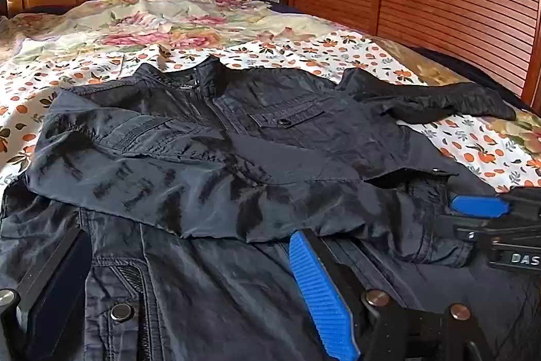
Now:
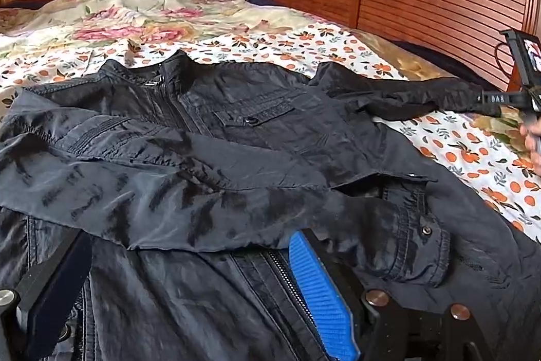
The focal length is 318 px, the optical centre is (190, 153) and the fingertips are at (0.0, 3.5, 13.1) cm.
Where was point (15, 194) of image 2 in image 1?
[65, 188]
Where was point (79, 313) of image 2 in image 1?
[140, 295]
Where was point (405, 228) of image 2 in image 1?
[429, 218]
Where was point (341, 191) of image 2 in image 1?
[373, 183]
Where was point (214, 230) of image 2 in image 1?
[262, 220]
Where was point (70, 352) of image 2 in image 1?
[135, 330]
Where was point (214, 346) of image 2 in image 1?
[272, 318]
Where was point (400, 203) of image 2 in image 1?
[425, 197]
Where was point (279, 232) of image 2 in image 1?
[320, 221]
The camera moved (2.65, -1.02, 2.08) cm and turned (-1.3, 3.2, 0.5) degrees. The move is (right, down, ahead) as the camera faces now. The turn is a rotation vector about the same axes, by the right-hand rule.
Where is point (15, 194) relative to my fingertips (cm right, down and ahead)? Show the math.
Same point in image 1: (65, 188)
Lens distortion: too large to triangulate
Depth ~ 25.9 cm
Right of the camera ~ -16.1 cm
Down from the camera ~ 3.8 cm
From the fingertips = (right, down, depth) - fingertips = (-16.1, 3.8, 25.9) - (0.0, 3.5, 13.1) = (-16.1, 0.3, 12.8) cm
Between the fingers? no
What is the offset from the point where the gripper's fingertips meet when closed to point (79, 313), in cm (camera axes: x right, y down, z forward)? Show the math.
Same point in image 1: (140, 295)
Lens distortion: too large to triangulate
Depth ~ 16.8 cm
Right of the camera ~ -6.7 cm
Down from the camera ~ 9.7 cm
From the fingertips = (right, down, depth) - fingertips = (-6.7, 9.7, 16.8) - (0.0, 3.5, 13.1) = (-6.7, 6.2, 3.7) cm
Between the fingers? no
